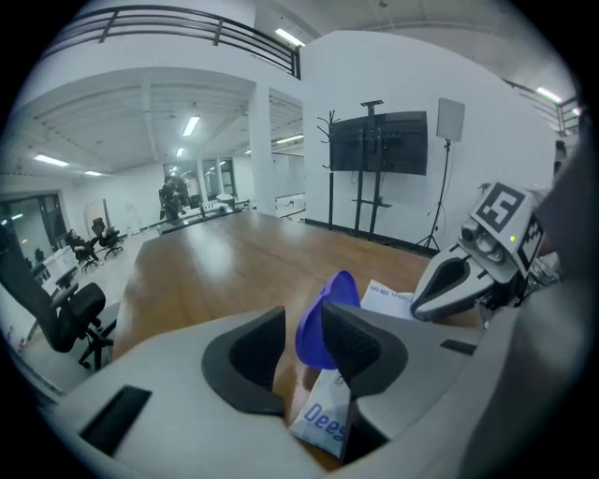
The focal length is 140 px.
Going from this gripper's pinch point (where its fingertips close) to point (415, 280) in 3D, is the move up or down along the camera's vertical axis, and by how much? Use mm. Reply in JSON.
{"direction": "down", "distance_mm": 33}

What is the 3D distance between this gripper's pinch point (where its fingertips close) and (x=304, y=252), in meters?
0.249

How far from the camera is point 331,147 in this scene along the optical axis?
1.576 m

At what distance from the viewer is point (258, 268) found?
0.997ft

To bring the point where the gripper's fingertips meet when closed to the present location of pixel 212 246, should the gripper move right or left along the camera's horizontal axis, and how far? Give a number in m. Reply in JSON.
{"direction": "left", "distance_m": 0.288}

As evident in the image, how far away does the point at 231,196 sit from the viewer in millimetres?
5685

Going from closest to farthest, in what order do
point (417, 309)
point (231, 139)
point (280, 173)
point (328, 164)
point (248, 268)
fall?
1. point (417, 309)
2. point (248, 268)
3. point (328, 164)
4. point (280, 173)
5. point (231, 139)

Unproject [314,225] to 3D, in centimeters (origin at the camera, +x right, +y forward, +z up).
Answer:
(26.5, 279.6, 22.5)

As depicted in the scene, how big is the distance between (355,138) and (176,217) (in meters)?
4.842

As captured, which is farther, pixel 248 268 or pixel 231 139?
pixel 231 139

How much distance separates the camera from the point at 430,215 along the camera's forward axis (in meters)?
1.373

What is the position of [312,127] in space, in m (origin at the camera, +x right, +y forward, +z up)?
(0.184, 2.114, 1.921)

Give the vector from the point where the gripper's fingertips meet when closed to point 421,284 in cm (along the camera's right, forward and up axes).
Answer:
(15.7, 4.5, -1.3)

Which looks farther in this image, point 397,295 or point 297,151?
point 297,151

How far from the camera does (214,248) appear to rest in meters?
0.395

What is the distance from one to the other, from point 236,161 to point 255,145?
4199 millimetres

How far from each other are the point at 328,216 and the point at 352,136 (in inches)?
53.24

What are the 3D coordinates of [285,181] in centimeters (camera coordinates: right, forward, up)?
(-33.3, 288.2, 119.7)

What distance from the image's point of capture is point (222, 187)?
17.432 feet

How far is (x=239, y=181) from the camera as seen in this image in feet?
17.399

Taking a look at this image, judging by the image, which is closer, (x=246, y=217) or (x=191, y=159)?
(x=246, y=217)

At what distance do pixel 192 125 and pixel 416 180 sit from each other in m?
3.999

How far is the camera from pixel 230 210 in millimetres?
1889

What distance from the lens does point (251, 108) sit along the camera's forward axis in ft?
5.207

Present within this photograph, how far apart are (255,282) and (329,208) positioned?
1.818 meters

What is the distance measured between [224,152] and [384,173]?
6.083 meters

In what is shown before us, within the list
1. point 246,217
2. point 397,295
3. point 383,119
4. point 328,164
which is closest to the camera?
point 397,295
